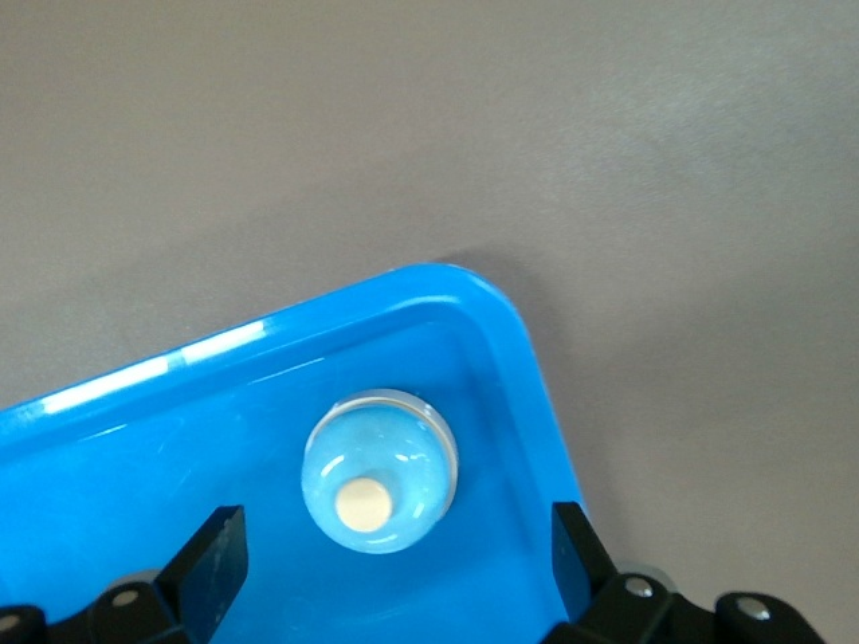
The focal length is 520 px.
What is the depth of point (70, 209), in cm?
22.8
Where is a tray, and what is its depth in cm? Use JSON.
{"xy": [444, 290], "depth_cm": 18.4}
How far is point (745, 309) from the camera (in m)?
0.208
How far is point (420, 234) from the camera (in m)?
0.215
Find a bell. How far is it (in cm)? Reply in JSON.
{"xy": [381, 468], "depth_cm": 18.8}
